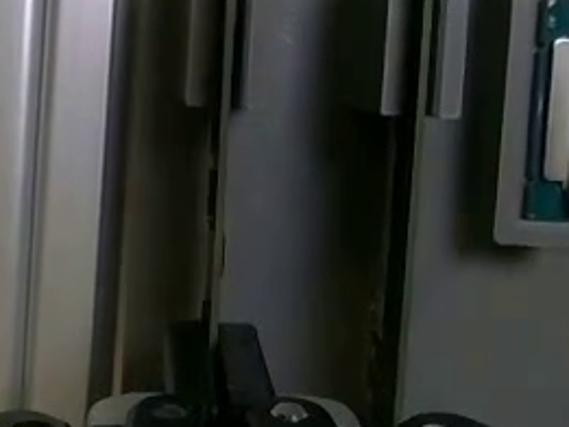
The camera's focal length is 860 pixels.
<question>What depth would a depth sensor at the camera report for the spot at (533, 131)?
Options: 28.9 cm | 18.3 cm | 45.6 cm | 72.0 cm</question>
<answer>18.3 cm</answer>
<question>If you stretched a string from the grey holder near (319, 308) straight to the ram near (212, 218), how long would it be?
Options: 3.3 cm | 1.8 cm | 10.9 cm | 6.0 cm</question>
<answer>3.3 cm</answer>
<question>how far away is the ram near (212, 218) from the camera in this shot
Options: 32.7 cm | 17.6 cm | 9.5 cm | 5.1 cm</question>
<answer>17.6 cm</answer>
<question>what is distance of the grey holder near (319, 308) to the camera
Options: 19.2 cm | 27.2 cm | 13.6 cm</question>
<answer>19.2 cm</answer>
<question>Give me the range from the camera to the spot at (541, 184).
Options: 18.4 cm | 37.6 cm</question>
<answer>18.4 cm</answer>
